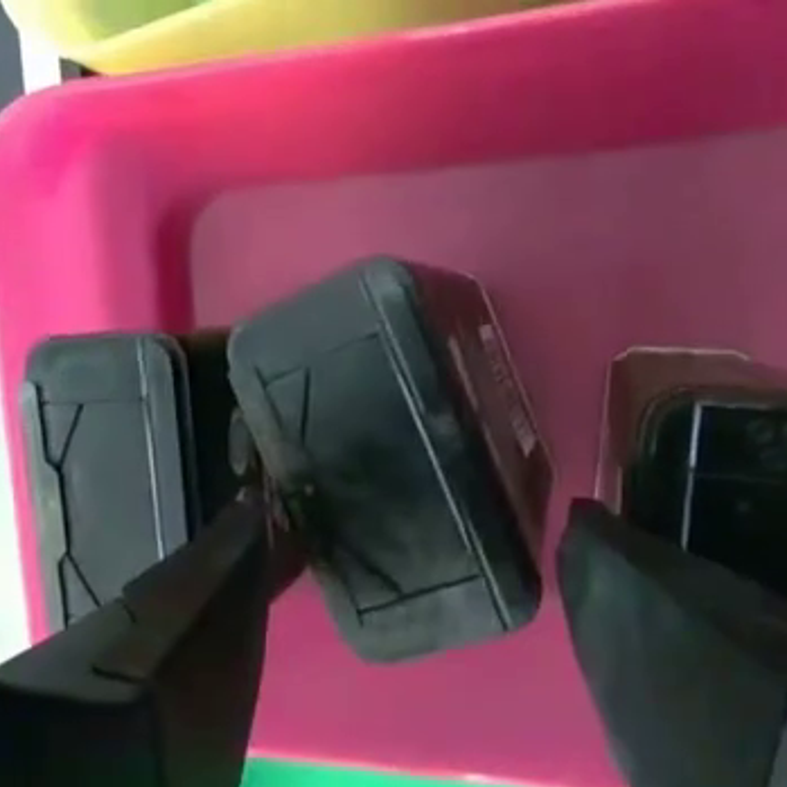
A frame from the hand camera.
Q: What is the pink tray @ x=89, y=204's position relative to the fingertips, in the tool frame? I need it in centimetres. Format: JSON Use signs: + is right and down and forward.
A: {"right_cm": -6.5, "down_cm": -4.4, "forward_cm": 6.4}
